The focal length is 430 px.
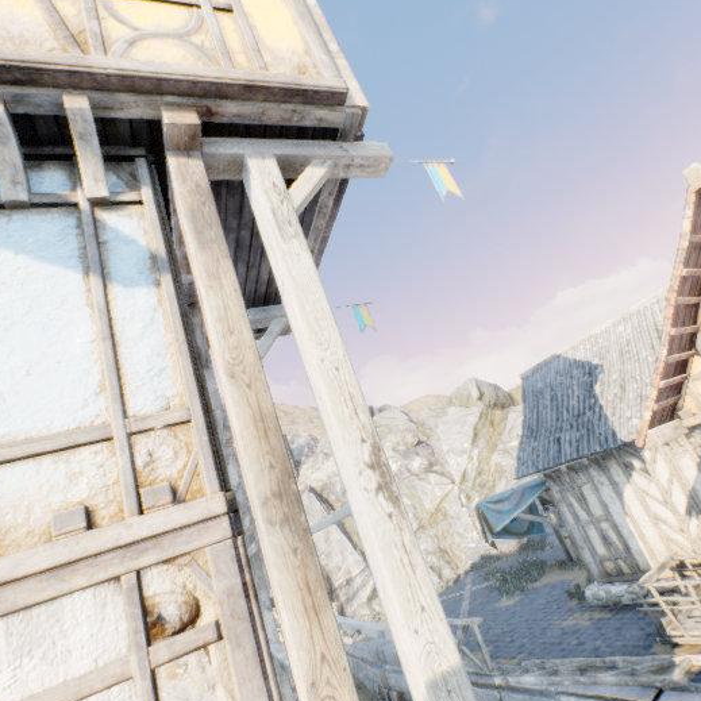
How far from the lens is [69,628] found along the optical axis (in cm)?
209

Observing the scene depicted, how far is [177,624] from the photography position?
221 centimetres

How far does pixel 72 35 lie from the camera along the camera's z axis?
3118mm

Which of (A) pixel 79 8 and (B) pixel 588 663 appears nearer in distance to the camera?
(A) pixel 79 8

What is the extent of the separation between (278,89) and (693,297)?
20.8ft

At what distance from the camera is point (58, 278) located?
2905mm

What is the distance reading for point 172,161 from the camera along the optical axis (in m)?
3.40

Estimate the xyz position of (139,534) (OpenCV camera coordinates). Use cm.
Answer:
(-113, 99, 231)

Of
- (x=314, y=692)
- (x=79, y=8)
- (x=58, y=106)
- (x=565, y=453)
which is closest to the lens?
(x=314, y=692)

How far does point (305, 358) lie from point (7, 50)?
2729mm

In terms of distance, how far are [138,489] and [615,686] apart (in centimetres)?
810

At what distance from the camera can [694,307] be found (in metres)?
6.41

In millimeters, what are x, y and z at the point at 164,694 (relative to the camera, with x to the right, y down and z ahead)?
(-901, 1670, 2062)

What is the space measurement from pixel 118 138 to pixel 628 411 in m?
11.1

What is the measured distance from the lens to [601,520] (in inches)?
417

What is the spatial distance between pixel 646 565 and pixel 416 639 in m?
10.5

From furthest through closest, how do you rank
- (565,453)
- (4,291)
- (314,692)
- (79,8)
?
(565,453), (79,8), (4,291), (314,692)

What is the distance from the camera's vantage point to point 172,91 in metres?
3.30

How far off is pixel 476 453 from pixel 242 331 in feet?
110

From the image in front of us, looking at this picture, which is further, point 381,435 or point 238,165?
point 381,435

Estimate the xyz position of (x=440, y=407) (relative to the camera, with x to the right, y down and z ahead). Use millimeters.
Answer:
(8820, 5576, 41676)

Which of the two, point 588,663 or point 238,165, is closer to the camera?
point 238,165

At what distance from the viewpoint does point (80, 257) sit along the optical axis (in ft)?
9.91
